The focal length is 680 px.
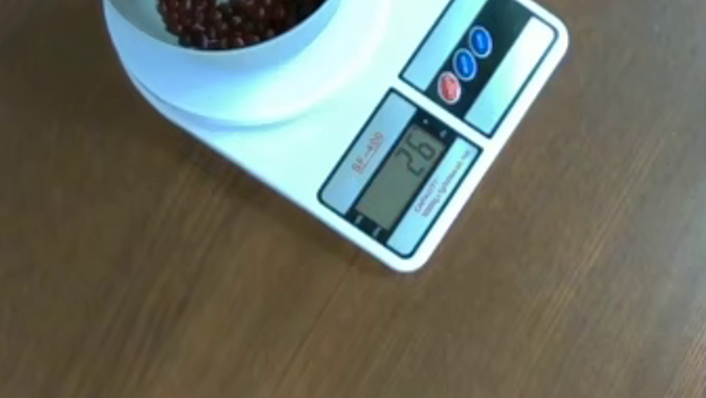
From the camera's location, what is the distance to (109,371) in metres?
0.345

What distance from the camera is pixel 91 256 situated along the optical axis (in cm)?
36.0

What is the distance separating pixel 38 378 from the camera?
1.143 ft

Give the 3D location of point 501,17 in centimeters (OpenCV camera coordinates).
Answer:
(7.6, -9.1, 34.8)

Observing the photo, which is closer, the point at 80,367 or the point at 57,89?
the point at 80,367

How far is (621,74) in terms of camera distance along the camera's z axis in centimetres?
35.5

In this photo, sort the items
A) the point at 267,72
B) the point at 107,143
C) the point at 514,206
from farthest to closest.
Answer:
1. the point at 107,143
2. the point at 514,206
3. the point at 267,72

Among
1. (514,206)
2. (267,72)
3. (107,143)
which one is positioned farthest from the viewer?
(107,143)

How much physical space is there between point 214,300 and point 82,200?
91 millimetres

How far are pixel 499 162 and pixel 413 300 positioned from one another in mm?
84

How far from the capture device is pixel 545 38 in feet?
1.137

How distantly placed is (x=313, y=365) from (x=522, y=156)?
0.151 metres

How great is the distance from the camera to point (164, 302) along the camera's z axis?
35.1 cm

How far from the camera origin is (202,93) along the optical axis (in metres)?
0.328

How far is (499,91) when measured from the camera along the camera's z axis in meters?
0.343

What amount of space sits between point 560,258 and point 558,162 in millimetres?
50

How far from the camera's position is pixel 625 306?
0.329 meters

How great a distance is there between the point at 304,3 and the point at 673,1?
0.645ft

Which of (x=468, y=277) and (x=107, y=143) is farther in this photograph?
(x=107, y=143)

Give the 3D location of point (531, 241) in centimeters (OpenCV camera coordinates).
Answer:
(9.0, 2.2, 34.1)

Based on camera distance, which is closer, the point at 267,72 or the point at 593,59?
the point at 267,72

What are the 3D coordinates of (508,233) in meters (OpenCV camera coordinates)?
(0.079, 0.018, 0.342)

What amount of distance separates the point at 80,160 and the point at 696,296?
32.7cm
